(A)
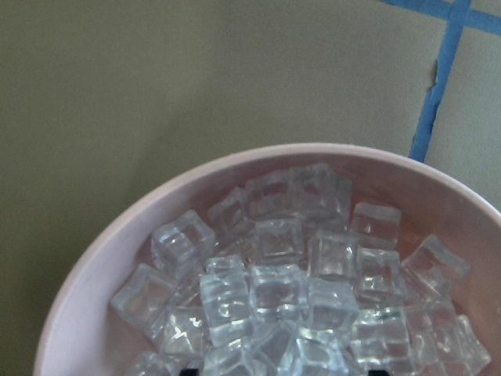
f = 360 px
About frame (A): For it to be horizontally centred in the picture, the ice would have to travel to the left.
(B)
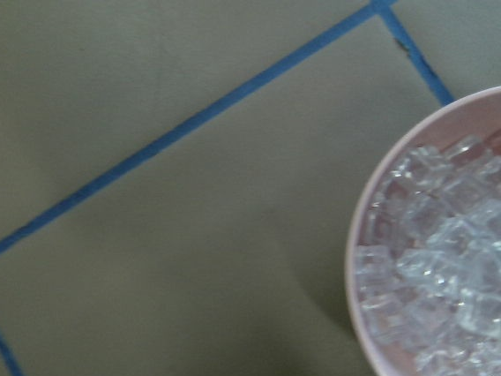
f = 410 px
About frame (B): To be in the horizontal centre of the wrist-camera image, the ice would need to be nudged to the left.
